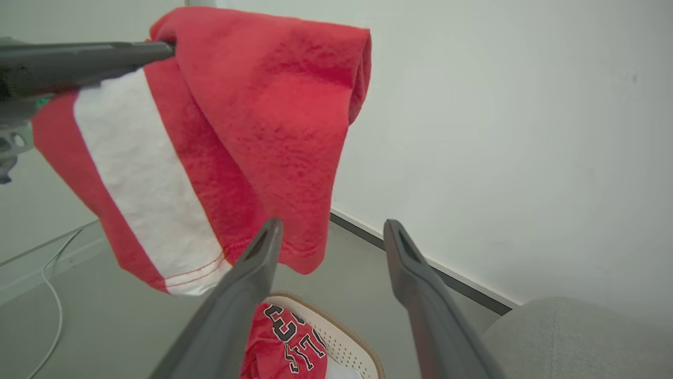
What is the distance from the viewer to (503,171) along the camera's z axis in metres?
0.536

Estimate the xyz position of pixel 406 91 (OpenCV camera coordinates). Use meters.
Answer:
(0.169, -0.282, 0.605)

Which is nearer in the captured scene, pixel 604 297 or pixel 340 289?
pixel 604 297

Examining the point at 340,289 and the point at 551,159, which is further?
the point at 340,289

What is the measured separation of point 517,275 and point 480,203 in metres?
0.200

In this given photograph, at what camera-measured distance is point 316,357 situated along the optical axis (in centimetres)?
45.7

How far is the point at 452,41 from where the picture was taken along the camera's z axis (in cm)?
49.8

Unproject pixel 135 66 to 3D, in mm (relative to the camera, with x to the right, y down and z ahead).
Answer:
(-95, -69, 118)

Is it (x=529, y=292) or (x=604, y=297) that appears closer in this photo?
(x=604, y=297)

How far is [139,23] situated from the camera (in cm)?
61.8

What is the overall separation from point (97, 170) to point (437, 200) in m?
0.673

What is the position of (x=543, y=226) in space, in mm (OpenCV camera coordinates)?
(438, 33, 527)

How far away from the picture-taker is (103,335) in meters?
0.626

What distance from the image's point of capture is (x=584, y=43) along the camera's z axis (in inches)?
14.83

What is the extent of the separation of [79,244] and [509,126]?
1.199 metres

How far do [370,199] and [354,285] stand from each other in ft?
0.893

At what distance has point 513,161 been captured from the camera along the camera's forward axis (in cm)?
51.6

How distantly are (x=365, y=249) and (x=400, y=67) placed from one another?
0.567 m

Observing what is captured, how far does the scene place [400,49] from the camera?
572 mm

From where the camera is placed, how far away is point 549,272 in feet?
1.823

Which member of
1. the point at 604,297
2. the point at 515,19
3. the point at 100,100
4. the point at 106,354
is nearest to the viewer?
the point at 100,100

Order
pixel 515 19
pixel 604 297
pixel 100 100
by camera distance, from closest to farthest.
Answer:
1. pixel 100 100
2. pixel 515 19
3. pixel 604 297

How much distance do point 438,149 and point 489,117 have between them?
0.128 metres
